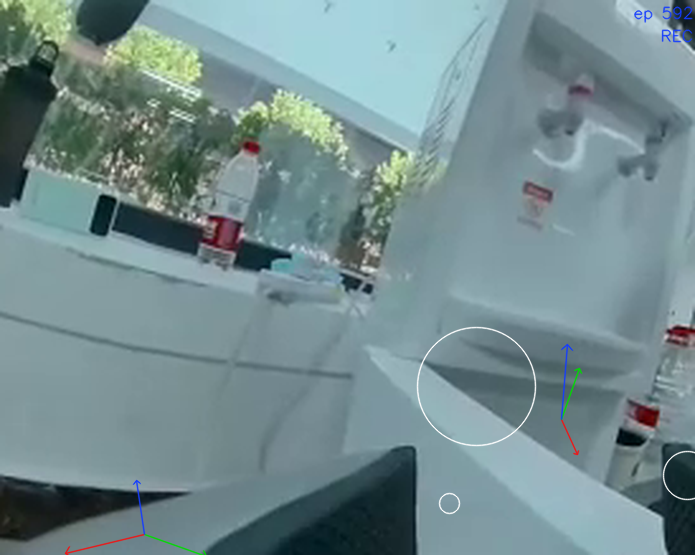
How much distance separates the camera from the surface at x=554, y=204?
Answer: From where the picture was taken, the surface at x=554, y=204 is about 33.4 centimeters away.
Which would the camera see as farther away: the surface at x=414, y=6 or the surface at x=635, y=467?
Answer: Between the surface at x=414, y=6 and the surface at x=635, y=467, the one lying at greater depth is the surface at x=414, y=6.
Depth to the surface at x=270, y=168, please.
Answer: The estimated depth of the surface at x=270, y=168 from the camera is 88.4 centimeters.
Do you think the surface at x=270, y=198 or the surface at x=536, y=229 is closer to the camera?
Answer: When the surface at x=270, y=198 and the surface at x=536, y=229 are compared by distance to the camera, the closer is the surface at x=536, y=229.
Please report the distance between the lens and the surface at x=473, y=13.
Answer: The camera sees the surface at x=473, y=13 at a depth of 96.5 centimeters.
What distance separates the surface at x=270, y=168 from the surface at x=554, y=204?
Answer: In the real scene, the surface at x=270, y=168 and the surface at x=554, y=204 are separated by 68.1 centimeters, point to point.
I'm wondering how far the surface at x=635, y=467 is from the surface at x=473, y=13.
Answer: Taking depth into account, the surface at x=473, y=13 and the surface at x=635, y=467 are 128.8 centimeters apart.
